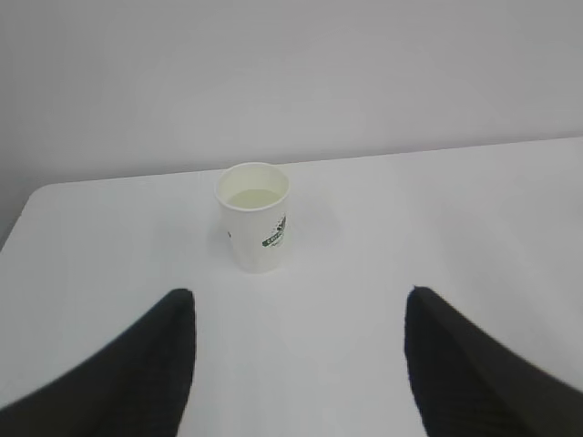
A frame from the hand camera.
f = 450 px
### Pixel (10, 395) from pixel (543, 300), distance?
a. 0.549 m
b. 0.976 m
a

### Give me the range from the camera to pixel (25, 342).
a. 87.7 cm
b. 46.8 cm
b

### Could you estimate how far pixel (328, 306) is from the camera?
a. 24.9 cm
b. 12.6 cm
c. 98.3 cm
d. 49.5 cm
d

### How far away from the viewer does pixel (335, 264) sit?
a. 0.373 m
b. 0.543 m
b

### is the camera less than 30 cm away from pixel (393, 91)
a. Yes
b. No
b

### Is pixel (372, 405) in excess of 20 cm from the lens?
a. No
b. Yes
b

